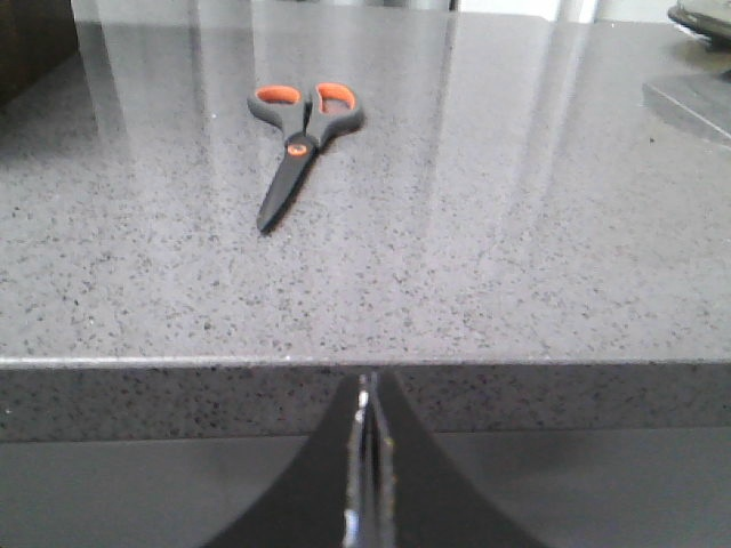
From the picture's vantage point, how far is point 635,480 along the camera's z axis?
0.240 metres

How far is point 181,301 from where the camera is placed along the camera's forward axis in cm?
21.7

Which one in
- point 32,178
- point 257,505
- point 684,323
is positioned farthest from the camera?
point 32,178

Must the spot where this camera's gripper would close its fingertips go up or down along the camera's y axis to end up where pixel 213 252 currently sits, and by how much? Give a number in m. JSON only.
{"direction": "up", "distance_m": 0.036}

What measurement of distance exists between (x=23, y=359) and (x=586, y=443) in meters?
0.211

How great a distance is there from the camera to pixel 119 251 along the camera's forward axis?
241mm

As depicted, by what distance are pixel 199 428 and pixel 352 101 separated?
10.34 inches

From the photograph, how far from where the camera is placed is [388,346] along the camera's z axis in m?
0.205

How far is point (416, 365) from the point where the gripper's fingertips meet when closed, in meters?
0.085

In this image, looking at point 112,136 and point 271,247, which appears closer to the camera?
point 271,247

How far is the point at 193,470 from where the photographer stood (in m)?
0.216

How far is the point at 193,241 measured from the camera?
9.91 inches

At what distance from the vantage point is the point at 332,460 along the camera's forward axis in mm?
81

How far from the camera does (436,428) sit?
218 millimetres

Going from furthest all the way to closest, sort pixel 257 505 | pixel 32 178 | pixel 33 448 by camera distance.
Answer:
pixel 32 178, pixel 33 448, pixel 257 505

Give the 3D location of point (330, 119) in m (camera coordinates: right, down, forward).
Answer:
(-0.025, -0.092, 0.359)

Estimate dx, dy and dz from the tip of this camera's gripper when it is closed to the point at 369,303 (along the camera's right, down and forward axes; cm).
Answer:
(-0.1, -1.5, 10.7)

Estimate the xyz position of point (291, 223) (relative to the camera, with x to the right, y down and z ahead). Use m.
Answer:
(-0.038, -0.019, 0.271)

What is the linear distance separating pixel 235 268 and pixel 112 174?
0.112 metres

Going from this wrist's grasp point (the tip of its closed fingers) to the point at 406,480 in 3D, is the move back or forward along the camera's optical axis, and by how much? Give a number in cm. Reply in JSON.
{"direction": "back", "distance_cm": 4.1}

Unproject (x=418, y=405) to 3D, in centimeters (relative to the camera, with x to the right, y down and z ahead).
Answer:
(1.8, 5.4, 21.1)

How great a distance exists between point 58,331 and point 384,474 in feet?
0.539

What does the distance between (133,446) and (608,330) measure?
0.613 ft

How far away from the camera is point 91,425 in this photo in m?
0.202

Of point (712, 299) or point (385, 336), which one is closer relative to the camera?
point (385, 336)

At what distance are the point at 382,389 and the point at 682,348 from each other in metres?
0.161

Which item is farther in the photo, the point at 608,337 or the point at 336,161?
the point at 336,161
